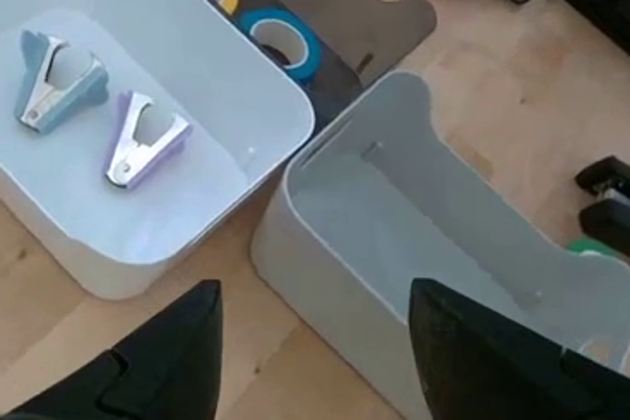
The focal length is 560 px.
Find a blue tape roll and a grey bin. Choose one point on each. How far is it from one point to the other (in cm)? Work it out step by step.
Blue tape roll: at (279, 31), depth ≈ 39.2 cm
Grey bin: at (386, 213), depth ≈ 37.7 cm
Gap across the image ≈ 14.7 cm
Depth gap = 39.2 - 37.7 = 1.5 cm
Straight-line distance = √(gap across the image² + depth gap²) = √(14.7² + 1.5²) = 14.8 cm
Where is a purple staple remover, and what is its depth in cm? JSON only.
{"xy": [134, 158], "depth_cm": 31.4}
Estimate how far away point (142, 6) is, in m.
0.329
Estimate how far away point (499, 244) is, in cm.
36.3
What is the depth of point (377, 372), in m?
0.301
